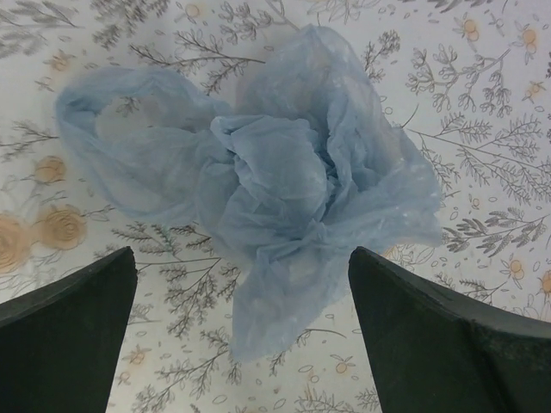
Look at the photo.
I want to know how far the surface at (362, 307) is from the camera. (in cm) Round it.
14 centimetres, roughly.

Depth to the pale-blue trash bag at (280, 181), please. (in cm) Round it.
19 centimetres or so.

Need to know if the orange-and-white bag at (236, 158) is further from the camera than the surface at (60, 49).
The camera can't see the orange-and-white bag from here.

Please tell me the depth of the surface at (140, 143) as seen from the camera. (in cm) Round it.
Roughly 24 centimetres from the viewpoint.

